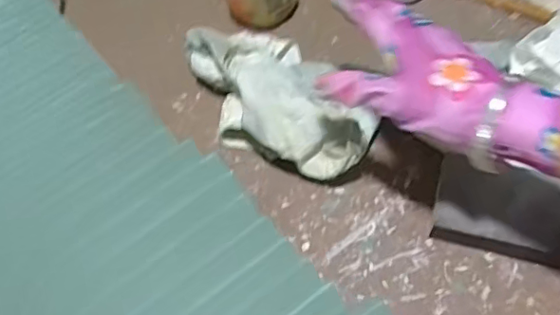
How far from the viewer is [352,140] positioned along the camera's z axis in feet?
1.44

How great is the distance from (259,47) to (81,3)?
218 millimetres

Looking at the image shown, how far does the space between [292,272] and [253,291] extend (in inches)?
0.97

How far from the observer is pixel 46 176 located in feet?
1.20

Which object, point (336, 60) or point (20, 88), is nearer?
point (20, 88)

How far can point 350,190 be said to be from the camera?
0.47m

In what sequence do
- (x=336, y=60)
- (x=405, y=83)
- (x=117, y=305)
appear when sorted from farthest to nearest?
(x=336, y=60) → (x=405, y=83) → (x=117, y=305)

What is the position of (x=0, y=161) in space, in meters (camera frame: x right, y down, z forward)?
(-0.187, 0.003, 0.377)

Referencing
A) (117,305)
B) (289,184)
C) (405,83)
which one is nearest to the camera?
(117,305)

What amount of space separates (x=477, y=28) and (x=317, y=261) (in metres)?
0.31

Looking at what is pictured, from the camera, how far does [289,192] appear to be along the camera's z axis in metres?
0.47

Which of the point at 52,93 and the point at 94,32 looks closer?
the point at 52,93

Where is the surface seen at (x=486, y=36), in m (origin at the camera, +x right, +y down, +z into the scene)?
(0.209, -0.122, 0.570)

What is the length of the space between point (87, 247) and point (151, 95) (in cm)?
22.7

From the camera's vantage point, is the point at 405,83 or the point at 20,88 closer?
the point at 405,83

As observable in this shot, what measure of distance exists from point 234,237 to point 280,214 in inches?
4.91

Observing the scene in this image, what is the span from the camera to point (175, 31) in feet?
1.85

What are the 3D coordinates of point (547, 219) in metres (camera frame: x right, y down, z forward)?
(0.199, 0.046, 0.420)

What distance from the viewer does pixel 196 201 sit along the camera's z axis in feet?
1.16

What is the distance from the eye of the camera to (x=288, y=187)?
47.6cm

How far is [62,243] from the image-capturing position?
0.34 metres

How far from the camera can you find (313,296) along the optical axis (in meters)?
0.31

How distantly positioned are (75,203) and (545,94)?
296mm
